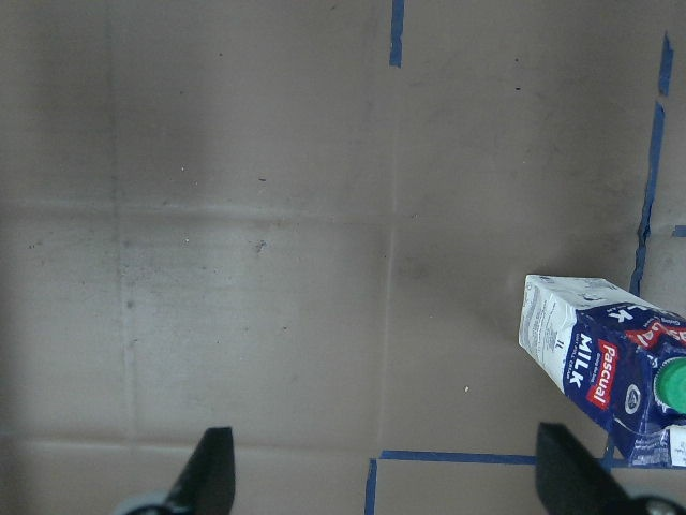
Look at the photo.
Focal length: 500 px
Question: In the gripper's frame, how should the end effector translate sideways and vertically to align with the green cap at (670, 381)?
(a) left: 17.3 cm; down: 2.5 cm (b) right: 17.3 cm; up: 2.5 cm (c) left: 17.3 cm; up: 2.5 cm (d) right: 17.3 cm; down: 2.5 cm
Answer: (d)

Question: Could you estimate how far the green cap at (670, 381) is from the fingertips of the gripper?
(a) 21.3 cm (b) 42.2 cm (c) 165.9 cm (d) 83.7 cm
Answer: (a)

